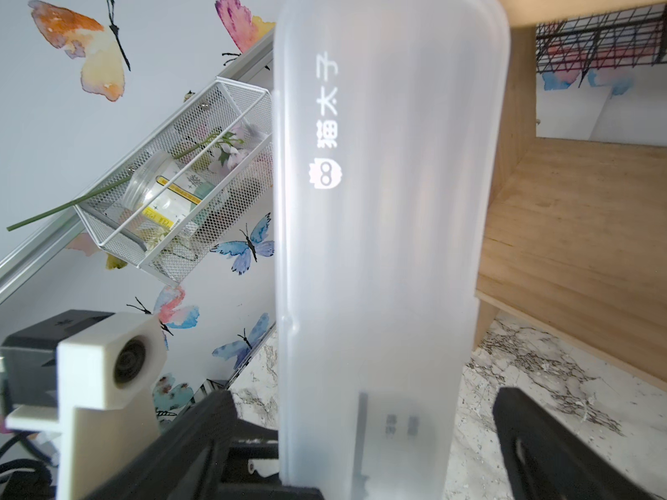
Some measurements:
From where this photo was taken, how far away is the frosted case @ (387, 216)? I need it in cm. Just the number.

9.2

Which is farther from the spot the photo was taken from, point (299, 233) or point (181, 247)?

point (181, 247)

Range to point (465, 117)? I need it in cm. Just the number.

8.4

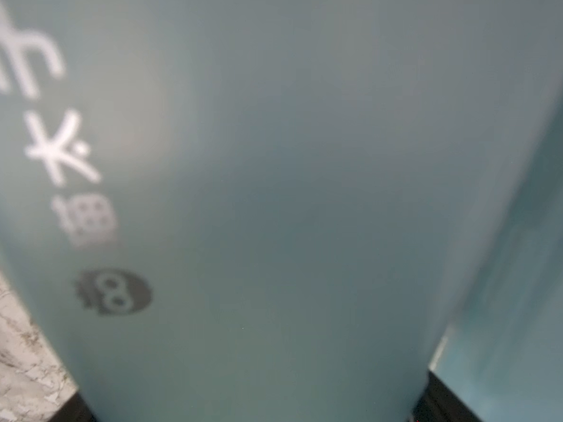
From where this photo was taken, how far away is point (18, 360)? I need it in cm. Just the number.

12.9

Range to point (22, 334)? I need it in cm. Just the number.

12.2

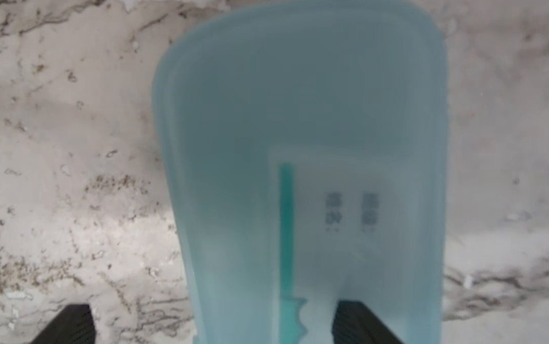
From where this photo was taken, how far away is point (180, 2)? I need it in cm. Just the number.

9.1

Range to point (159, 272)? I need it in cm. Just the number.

12.5

